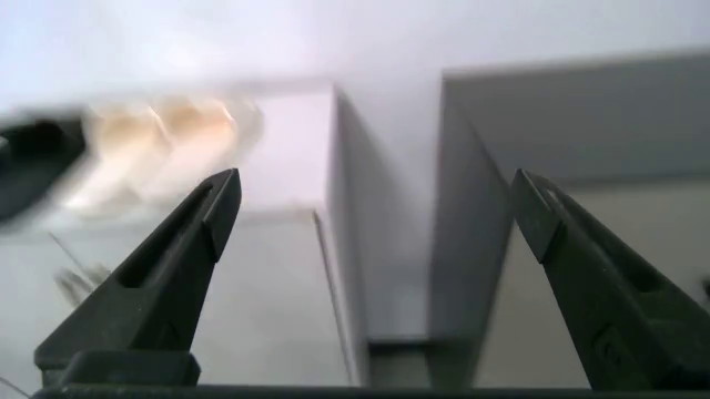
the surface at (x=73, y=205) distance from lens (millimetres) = 355
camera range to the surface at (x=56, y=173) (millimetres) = 401
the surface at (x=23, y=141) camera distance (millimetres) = 463
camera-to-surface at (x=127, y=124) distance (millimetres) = 480
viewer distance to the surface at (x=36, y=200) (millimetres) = 367
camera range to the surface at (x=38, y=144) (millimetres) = 453
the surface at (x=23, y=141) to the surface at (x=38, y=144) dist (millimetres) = 29
